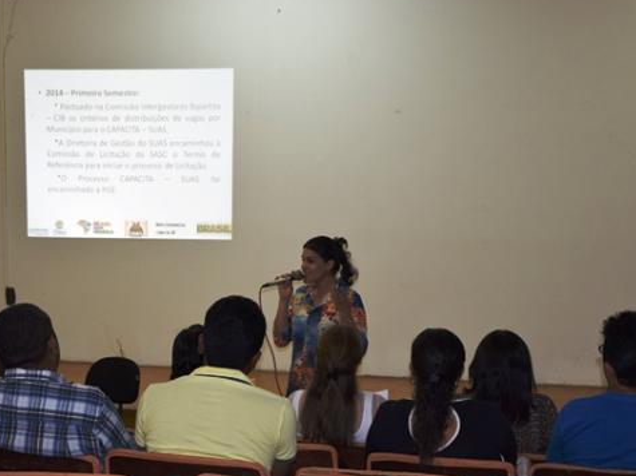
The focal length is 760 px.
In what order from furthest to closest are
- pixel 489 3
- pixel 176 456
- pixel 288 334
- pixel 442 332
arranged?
pixel 489 3 > pixel 288 334 > pixel 442 332 > pixel 176 456

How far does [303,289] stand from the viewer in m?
3.81

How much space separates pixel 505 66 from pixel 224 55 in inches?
82.1

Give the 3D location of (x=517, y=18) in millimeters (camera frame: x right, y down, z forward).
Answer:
(1442, -1593, 5491)

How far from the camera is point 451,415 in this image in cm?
220

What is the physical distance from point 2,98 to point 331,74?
2.63 meters

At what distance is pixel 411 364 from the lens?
2426mm

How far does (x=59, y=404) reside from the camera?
203 cm

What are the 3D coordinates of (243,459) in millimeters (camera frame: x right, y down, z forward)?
(-199, 587, 2009)

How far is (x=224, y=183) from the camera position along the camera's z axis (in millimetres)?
5758

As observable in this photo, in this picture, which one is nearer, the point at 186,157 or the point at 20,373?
the point at 20,373

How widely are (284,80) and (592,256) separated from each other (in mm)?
2621

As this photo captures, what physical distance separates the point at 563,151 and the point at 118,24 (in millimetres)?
3481

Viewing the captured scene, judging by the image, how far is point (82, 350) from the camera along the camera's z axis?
240 inches

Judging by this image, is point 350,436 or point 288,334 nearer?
point 350,436

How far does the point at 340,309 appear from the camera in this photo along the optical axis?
3666mm

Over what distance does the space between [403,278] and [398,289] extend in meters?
0.09

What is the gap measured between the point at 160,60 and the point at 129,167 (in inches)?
33.6

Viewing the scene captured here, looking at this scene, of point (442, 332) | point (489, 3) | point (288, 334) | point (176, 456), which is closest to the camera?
point (176, 456)

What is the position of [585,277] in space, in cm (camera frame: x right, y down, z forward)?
(197, 29, 562)

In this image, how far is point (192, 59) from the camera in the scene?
226 inches

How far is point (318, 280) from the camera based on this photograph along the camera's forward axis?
3.76 meters

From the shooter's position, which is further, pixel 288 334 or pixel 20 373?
pixel 288 334
